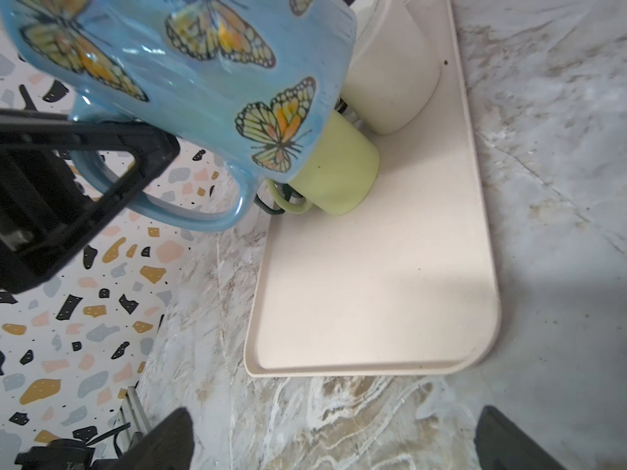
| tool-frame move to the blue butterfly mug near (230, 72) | 4.1 cm left; 9.7 cm up; 6.5 cm forward |
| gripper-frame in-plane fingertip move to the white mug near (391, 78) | 4.5 cm right; 10.5 cm up |
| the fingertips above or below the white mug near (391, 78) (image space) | below |
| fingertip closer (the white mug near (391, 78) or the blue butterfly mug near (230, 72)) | the blue butterfly mug |
